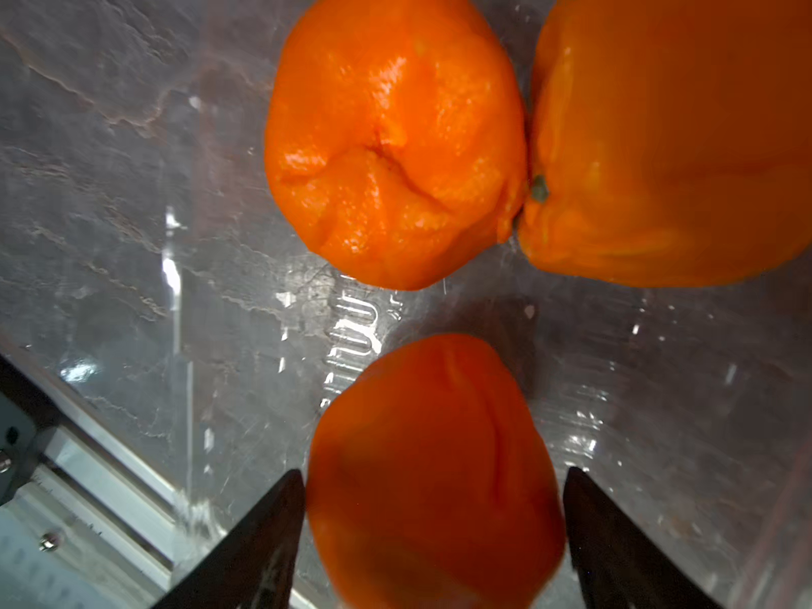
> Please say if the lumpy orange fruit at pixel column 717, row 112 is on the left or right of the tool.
right
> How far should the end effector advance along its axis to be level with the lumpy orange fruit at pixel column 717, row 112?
approx. 0.011 m
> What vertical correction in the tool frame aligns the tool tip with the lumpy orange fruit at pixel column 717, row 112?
up by 0.088 m
